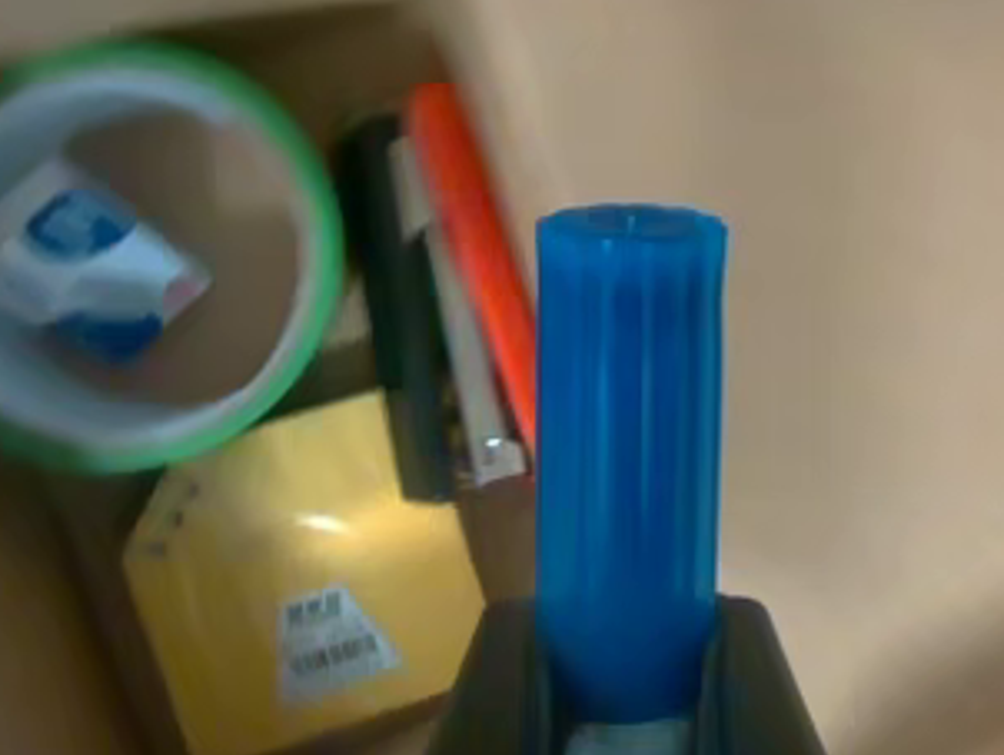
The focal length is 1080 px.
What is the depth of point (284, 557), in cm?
26.2
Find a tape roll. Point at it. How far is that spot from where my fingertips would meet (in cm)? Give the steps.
Where the fingertips would meet: at (629, 650), depth: about 9.5 cm
Tape roll: at (61, 424), depth: about 22.9 cm
Ahead = object depth - fingertip depth = 22.9 - 9.5 = 13.4 cm
Right of the fingertips: about -12.2 cm
Down from the fingertips: about 0.2 cm
Total distance = sqrt(ahead^2 + right^2 + down^2) = sqrt(13.4^2 + (-12.2)^2 + 0.2^2) = 18.1 cm
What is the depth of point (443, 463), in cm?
25.8
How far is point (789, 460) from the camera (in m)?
0.202
